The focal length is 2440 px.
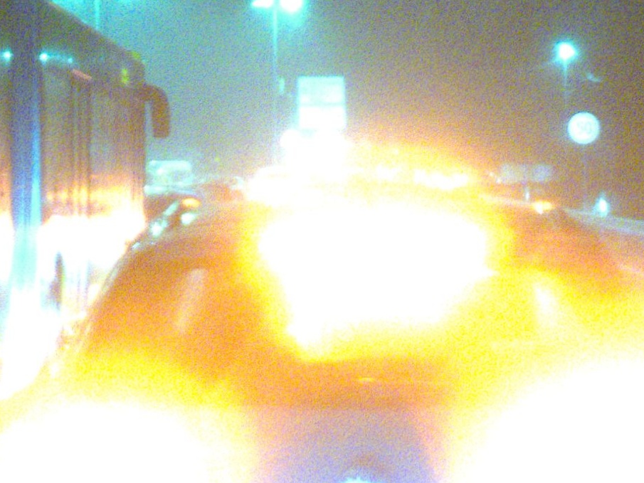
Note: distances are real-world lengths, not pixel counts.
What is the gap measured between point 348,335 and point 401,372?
14 cm

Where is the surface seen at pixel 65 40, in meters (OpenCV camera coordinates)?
(-1.71, -1.34, 16.35)

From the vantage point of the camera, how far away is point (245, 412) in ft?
17.1

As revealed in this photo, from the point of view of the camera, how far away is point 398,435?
5.17 m

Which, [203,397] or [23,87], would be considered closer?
[203,397]

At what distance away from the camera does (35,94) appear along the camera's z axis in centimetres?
1534

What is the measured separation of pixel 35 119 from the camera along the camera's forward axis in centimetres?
1532

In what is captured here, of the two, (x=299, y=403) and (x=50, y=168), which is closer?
(x=299, y=403)

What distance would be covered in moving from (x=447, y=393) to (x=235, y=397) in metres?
0.45

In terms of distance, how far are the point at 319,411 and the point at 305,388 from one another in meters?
0.08

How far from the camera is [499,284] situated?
544 centimetres

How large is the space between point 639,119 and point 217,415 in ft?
186

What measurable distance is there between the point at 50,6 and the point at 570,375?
1122 centimetres

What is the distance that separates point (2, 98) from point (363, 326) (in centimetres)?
872

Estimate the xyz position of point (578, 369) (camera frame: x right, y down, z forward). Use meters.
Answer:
(0.59, 0.29, 5.61)

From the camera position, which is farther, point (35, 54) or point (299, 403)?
point (35, 54)

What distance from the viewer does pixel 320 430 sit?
16.9 feet

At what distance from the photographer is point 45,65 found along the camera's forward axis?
15814mm

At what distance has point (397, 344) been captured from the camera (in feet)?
17.1

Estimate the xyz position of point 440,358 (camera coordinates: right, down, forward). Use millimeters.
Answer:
(266, 263, 5489)

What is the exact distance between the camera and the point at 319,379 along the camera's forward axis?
5.08 m
